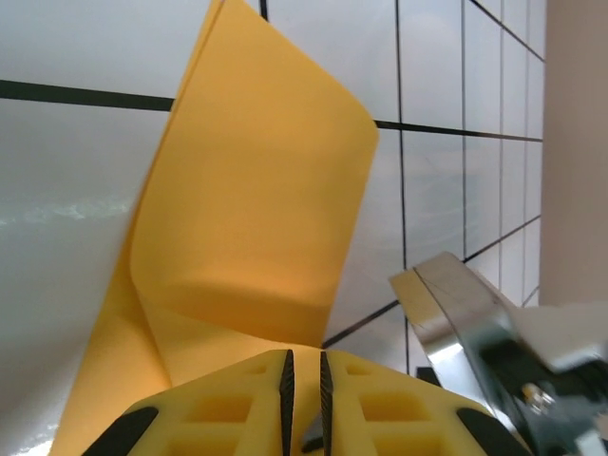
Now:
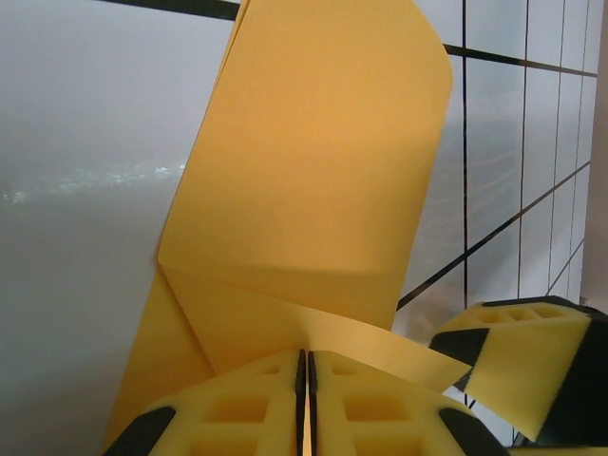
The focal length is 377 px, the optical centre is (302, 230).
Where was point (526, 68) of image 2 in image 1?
[465, 136]
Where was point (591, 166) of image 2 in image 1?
[541, 220]
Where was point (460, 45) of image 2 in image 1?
[396, 120]
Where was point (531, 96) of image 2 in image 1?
[471, 159]
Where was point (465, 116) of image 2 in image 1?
[402, 176]
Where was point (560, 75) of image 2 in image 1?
[502, 141]
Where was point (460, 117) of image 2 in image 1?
[397, 177]
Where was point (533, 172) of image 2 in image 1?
[476, 224]
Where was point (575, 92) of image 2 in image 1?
[518, 155]
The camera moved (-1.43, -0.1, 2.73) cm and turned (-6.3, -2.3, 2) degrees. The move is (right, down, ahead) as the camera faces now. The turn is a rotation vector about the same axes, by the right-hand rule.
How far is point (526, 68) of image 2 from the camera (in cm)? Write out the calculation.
Same point in image 1: (465, 136)
Lens distortion: small
With the camera's turn undone = (465, 136) rotated by (6.3, 2.3, -2) degrees = (485, 82)
Disparity in x = 485 - 526 = -41 px
Pixels from centre = 485 - 302 = 183 px
Depth = (focal length * move right - pixels from centre * move ahead) / disparity = (377 * (-1.43) - 183 * 2.73) / (-41) = (-539.11 - 499.59) / (-41) = -1038.7 / (-41) = 25.3 cm
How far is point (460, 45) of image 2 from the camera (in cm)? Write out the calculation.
Same point in image 1: (396, 120)
Lens distortion: small
With the camera's turn undone = (396, 120) rotated by (6.3, 2.3, -2) degrees = (412, 68)
Disparity in x = 412 - 460 = -48 px
Pixels from centre = 412 - 302 = 110 px
Depth = (focal length * move right - pixels from centre * move ahead) / disparity = (377 * (-1.43) - 110 * 2.73) / (-48) = (-539.11 - 300.3) / (-48) = -839.41 / (-48) = 17.5 cm
